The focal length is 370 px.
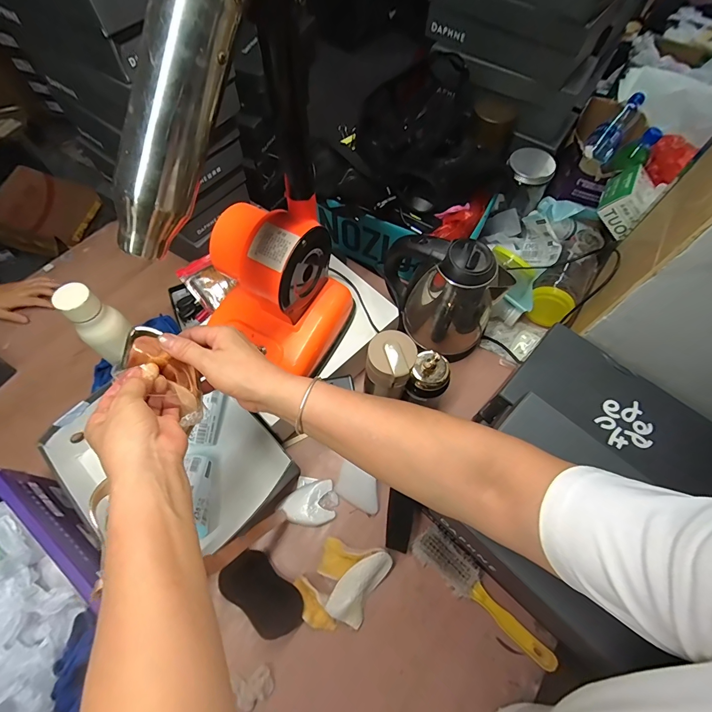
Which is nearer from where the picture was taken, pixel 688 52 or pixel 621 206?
pixel 621 206

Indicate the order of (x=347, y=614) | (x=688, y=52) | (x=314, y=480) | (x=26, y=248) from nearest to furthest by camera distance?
(x=347, y=614) → (x=314, y=480) → (x=688, y=52) → (x=26, y=248)

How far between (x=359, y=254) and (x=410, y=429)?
576 mm

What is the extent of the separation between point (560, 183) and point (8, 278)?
2.18 meters

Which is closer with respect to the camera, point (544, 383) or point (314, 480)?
point (544, 383)

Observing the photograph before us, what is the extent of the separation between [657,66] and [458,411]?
1.04 meters

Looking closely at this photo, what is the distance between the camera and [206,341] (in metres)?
0.37

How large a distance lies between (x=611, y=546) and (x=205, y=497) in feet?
1.74

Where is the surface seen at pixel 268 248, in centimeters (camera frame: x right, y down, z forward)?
(-10.7, -13.1, 44.8)

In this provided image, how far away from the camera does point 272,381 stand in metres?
0.34

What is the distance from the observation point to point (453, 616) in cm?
54.3

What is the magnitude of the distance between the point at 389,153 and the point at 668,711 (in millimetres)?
771

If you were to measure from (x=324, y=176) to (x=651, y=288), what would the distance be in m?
0.55

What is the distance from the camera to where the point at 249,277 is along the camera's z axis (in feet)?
1.58

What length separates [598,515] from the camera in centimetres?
23.3

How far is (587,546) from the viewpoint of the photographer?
23.1cm

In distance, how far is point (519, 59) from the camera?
67.0cm

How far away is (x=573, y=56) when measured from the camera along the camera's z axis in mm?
631

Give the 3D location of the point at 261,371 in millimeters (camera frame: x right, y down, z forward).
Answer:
(-89, 14, 347)

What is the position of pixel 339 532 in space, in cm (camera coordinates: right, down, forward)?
(-2.7, 28.2, 58.9)

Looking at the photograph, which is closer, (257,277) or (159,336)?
(159,336)

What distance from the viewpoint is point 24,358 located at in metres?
0.73

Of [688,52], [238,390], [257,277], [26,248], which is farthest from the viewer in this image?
[26,248]
